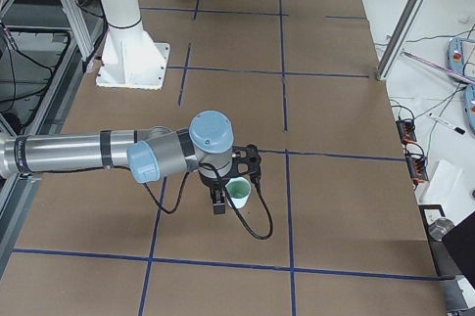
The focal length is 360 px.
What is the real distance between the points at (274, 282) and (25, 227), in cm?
74.5
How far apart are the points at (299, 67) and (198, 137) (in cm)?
100.3
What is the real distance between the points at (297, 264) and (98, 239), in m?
0.58
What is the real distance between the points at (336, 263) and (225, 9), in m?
1.27
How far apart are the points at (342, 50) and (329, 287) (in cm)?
102.3
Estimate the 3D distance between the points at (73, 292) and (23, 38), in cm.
247.0
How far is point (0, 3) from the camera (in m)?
0.57
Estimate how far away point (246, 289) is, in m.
0.98
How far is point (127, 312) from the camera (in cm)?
94.4
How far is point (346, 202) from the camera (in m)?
1.13
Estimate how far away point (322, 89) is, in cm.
141.8
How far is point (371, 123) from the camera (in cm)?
131.2
